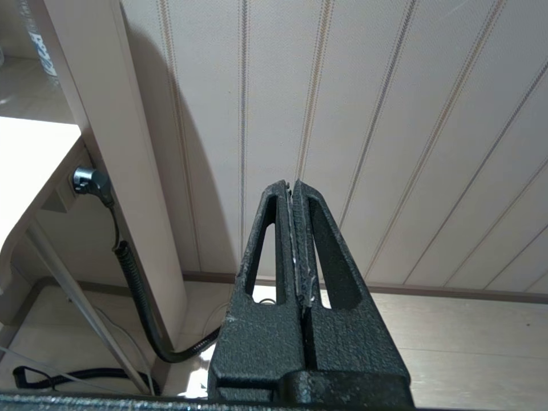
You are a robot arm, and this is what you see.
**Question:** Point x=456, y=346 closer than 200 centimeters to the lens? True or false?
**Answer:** true

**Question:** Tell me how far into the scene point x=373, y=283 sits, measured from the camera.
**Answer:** Relative to the camera, point x=373, y=283 sits at a depth of 117.5 centimeters.

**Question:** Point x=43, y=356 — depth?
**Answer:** From where the picture was taken, point x=43, y=356 is about 102.7 centimeters away.

